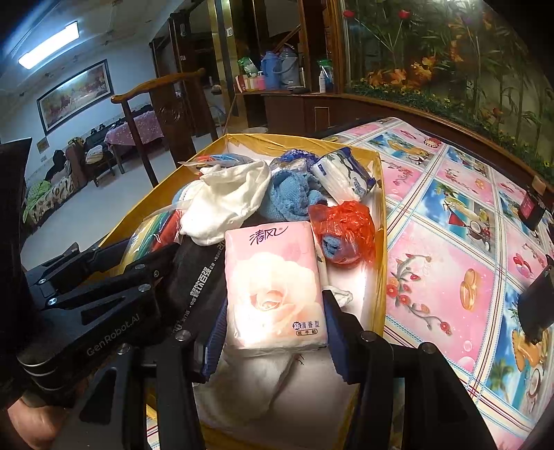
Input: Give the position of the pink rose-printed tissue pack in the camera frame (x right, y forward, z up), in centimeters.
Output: [0.0, 10.6, -2.5]
